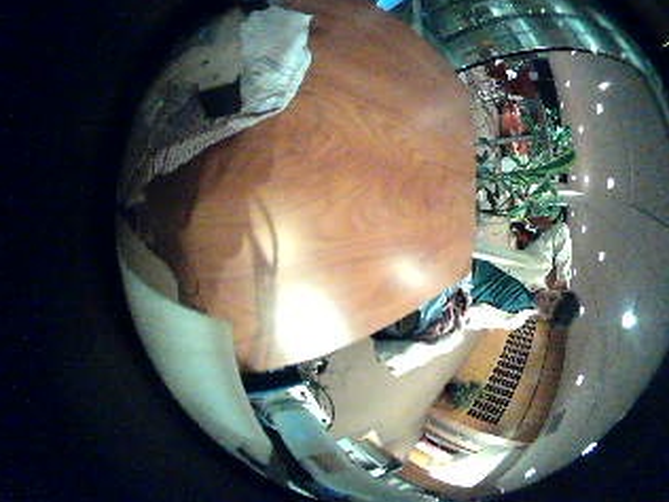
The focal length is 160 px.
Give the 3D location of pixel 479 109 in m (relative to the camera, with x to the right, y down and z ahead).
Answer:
(2.232, -2.445, 1.201)

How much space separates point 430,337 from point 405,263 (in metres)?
0.435

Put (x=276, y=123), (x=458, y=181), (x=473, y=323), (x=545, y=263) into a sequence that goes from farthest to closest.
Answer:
(x=473, y=323) → (x=545, y=263) → (x=458, y=181) → (x=276, y=123)

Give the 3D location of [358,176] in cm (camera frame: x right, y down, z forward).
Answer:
(2.3, -8.3, 16.9)

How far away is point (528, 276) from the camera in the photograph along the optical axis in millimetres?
388

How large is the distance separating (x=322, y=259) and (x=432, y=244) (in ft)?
0.644

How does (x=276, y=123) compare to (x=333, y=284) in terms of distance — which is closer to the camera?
(x=276, y=123)

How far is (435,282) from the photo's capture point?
10.67 inches

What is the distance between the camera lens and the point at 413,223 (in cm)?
21.6

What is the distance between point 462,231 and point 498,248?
0.579 metres

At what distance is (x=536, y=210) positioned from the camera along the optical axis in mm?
1502

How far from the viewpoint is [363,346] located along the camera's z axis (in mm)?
1250

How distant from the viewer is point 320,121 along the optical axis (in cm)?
13.8

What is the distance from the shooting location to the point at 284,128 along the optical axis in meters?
0.130

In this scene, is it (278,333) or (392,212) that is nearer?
(278,333)

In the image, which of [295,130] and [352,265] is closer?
[295,130]

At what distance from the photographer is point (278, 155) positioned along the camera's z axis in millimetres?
137

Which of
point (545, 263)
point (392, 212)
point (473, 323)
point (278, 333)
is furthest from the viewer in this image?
point (473, 323)

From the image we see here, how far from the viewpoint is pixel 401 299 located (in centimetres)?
23.8

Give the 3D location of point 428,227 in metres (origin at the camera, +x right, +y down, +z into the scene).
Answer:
(0.154, -0.036, 0.231)

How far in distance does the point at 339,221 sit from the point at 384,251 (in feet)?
0.244

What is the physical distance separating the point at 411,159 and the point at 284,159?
173mm

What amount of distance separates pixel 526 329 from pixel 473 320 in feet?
17.473
